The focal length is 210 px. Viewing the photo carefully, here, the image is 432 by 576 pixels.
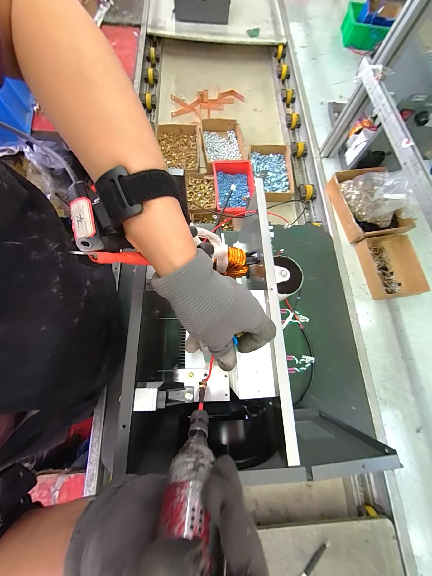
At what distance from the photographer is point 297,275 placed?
0.383 metres

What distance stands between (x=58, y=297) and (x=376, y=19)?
1524 millimetres

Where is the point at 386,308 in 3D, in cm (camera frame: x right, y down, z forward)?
(47.3, 5.7, 56.8)

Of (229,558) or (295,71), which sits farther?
(295,71)

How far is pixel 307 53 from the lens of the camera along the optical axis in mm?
909

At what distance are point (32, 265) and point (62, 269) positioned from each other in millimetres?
29

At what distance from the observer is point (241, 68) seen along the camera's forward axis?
3.078ft

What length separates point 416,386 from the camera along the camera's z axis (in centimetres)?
51.4

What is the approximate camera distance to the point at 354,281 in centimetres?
58.5

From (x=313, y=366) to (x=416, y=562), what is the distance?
40.8cm

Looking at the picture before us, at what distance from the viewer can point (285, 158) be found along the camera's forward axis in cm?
77.3

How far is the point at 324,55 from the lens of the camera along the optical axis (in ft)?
2.975

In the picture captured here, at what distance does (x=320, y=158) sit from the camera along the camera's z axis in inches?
28.11

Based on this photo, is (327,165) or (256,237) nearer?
(256,237)

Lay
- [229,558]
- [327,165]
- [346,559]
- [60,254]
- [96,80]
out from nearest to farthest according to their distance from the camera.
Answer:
[229,558] < [96,80] < [60,254] < [346,559] < [327,165]

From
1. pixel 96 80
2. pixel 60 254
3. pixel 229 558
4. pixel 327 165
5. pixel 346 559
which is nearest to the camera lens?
pixel 229 558

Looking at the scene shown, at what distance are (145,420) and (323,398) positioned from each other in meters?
0.409

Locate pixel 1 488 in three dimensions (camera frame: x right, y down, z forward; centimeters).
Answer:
(-18.8, 17.6, 18.0)

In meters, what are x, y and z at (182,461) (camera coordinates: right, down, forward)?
(-0.025, 0.133, 0.158)

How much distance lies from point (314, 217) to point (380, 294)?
31.3 centimetres

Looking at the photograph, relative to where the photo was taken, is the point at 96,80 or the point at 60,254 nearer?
the point at 96,80

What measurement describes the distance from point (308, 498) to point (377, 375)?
0.339 metres

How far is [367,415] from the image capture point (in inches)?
18.90
